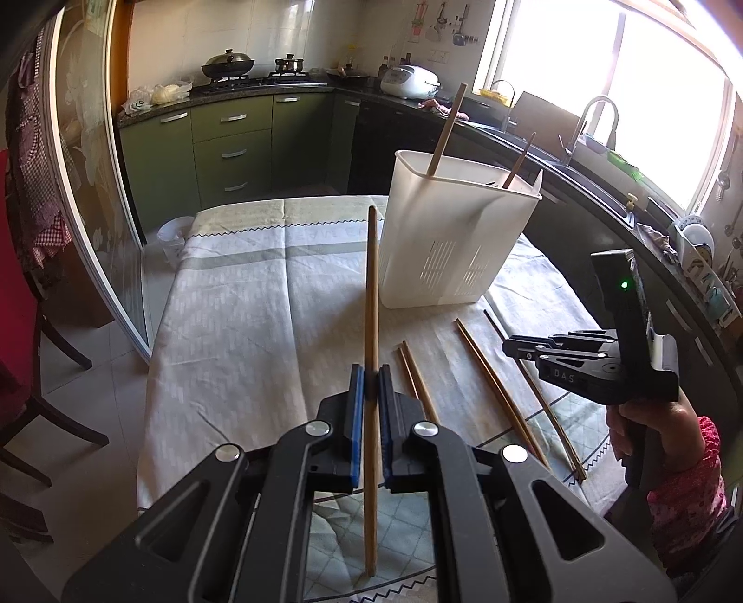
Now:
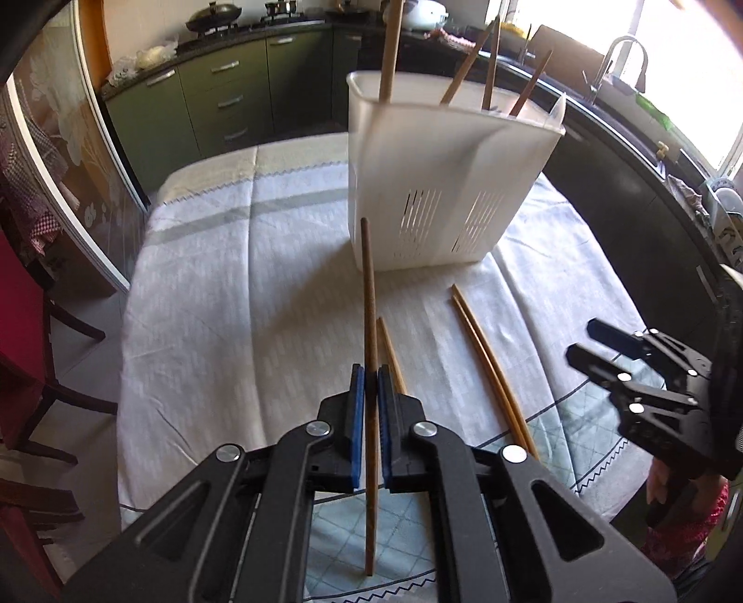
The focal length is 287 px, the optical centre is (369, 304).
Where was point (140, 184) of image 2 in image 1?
[140, 222]
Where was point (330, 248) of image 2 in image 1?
[359, 288]
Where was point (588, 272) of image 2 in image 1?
[563, 310]
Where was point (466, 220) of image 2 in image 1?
[470, 265]
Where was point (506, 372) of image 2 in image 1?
[505, 383]
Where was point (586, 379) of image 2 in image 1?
[568, 391]
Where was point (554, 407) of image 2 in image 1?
[543, 411]
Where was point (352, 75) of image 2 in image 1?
[398, 151]
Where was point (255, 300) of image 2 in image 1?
[298, 323]
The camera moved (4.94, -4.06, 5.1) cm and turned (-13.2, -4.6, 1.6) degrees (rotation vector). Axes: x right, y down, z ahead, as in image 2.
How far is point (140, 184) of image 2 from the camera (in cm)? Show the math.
In image 1: (140, 222)
Lens distortion: too large to triangulate
Estimated depth ≈ 112.4 cm
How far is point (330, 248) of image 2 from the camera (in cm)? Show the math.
In image 1: (359, 288)
Lens distortion: small
With the camera's turn undone = (359, 288) rotated by (13.2, 4.6, -1.6) degrees = (381, 220)
Disparity in x = 381 - 330 = 51 px
Pixels from centre = 381 - 369 = 12 px
Depth = (focal length × move right - pixels from centre × move ahead) / disparity = (287 × 4.94 - 12 × 5.1) / 51 = (1417.78 - 61.2) / 51 = 1356.58 / 51 = 26.6 cm
